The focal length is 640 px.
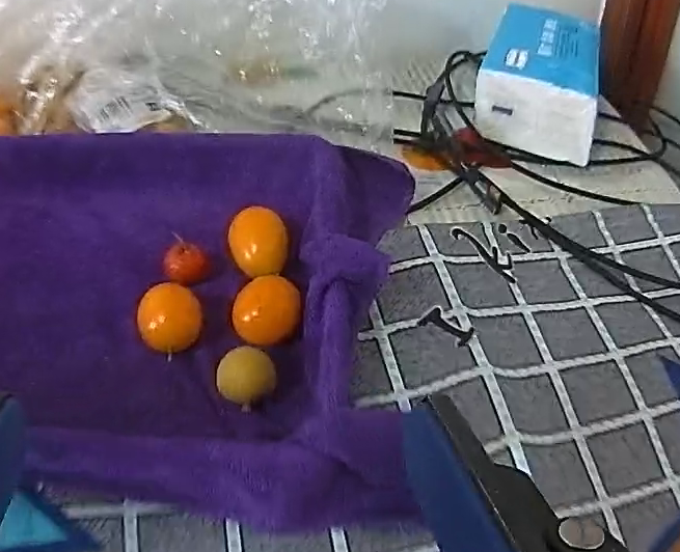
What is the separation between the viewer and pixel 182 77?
15.82 inches

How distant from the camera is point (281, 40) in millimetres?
438

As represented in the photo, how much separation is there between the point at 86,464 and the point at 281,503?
0.080m

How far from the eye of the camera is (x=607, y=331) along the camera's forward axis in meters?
0.336

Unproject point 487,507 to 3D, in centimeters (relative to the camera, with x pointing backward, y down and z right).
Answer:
(-8.5, 3.2, 2.2)

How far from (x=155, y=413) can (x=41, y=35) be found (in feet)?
1.003

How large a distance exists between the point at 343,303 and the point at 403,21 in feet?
1.083

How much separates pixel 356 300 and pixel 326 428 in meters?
0.076

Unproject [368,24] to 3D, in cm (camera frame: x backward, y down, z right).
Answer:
(-43.5, -17.8, 2.5)

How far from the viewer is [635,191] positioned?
433mm

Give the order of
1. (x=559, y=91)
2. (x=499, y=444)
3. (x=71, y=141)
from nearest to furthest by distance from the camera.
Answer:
(x=499, y=444)
(x=71, y=141)
(x=559, y=91)

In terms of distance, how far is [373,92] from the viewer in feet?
1.489

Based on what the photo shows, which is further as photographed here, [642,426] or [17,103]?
[17,103]

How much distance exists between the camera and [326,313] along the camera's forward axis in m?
0.293

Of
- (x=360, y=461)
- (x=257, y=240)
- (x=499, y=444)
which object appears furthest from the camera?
(x=257, y=240)

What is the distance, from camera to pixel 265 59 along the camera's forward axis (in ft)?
1.458

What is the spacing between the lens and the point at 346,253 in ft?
0.994

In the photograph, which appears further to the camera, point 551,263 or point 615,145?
point 615,145

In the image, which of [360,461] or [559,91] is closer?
[360,461]

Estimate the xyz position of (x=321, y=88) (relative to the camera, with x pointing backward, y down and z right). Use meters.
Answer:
(-0.451, -0.135, -0.011)

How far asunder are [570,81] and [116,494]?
0.374 meters

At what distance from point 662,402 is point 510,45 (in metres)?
0.276

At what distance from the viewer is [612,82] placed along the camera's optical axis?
56.6 centimetres
